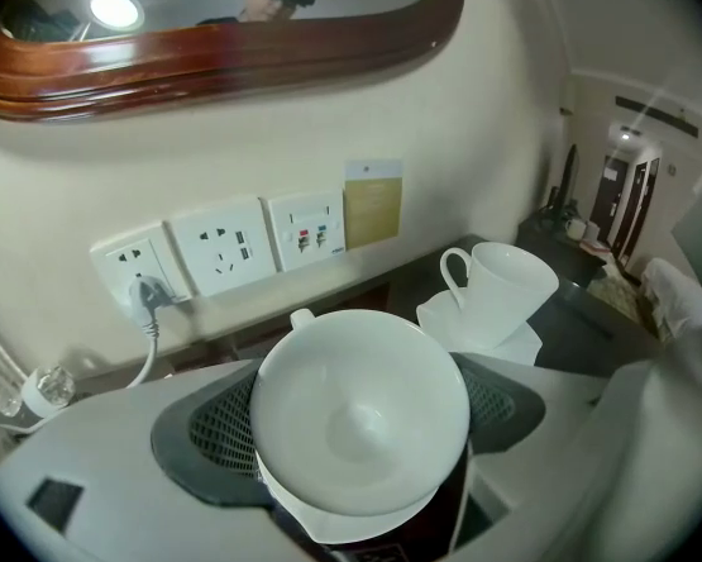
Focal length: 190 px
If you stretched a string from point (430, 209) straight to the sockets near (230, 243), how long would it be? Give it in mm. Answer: 322 millimetres.
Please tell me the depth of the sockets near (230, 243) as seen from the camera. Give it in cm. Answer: 17.3 centimetres.
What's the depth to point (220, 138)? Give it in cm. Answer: 12.4 centimetres.
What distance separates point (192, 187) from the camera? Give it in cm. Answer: 13.3 centimetres.
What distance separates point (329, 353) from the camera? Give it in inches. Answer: 4.1 inches.
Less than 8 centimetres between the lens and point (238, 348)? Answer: Nope.
